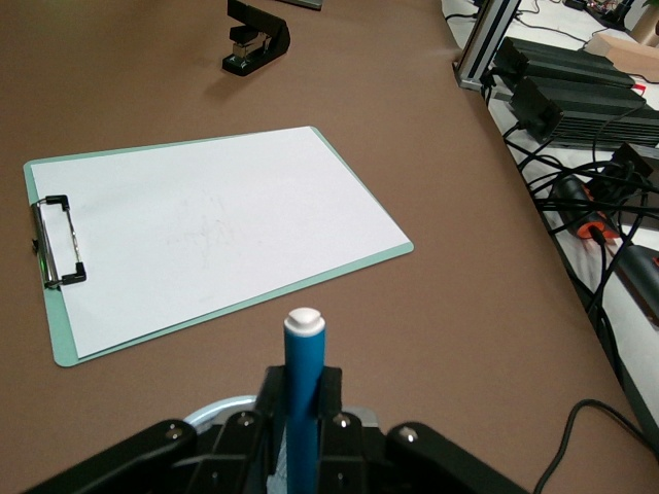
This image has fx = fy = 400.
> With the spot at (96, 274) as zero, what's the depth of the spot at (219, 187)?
approx. 3.7 inches
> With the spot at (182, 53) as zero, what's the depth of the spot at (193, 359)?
approx. -11.5 inches
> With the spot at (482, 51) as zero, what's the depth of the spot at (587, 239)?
approx. -7.6 inches
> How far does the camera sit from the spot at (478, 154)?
approx. 22.0 inches
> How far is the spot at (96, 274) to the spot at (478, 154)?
approx. 19.2 inches
